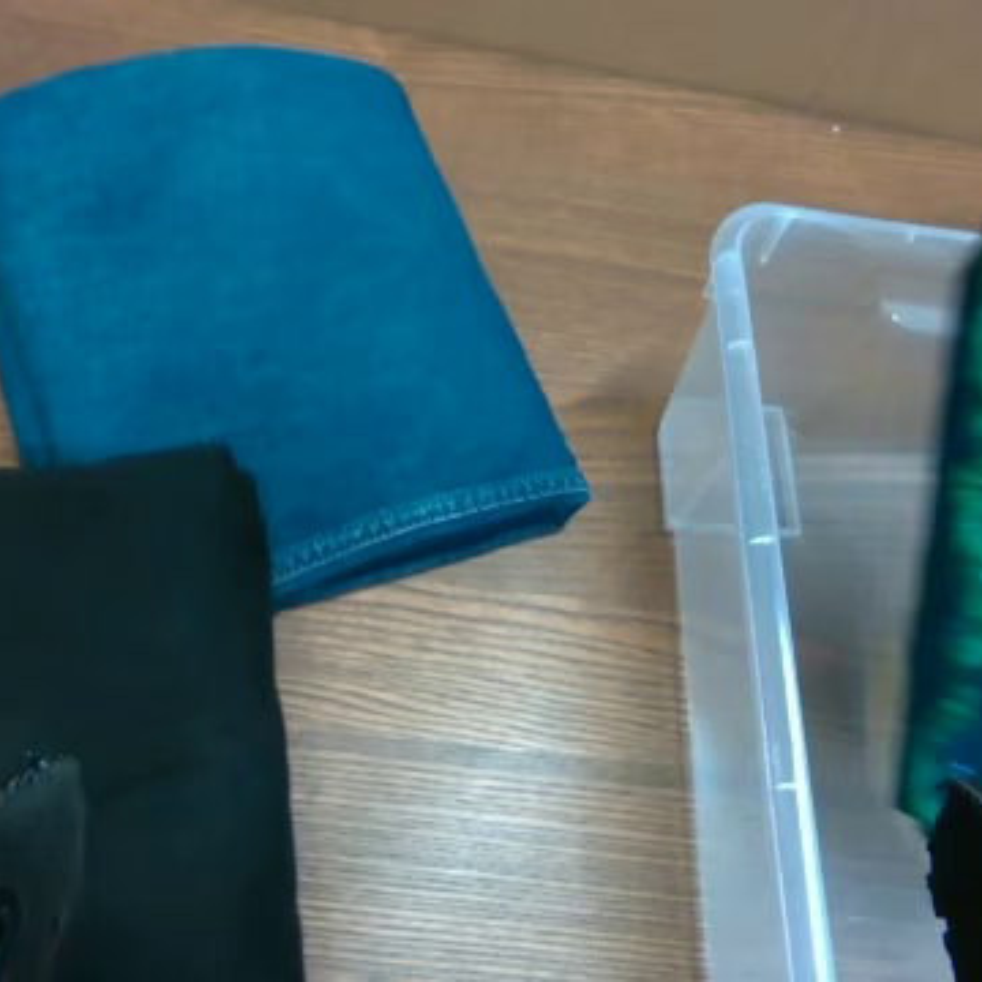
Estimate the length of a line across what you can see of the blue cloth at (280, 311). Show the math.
Physical size ≈ 22.7 cm
Edges: (5, 390), (477, 255)
Size in the image = √((477 - 5)² + (390 - 255)²) = 491 px
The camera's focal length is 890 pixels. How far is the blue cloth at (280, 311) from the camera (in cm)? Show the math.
Distance from the camera = focal length × physical size / size in the image = 890 × 22.7 / 491 = 41.1 cm
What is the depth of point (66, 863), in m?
0.093
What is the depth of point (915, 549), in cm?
46.5
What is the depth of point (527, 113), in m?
0.562
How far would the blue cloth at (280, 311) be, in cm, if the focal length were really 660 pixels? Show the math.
Distance from the camera = focal length × physical size / size in the image = 660 × 22.7 / 491 = 30.5 cm
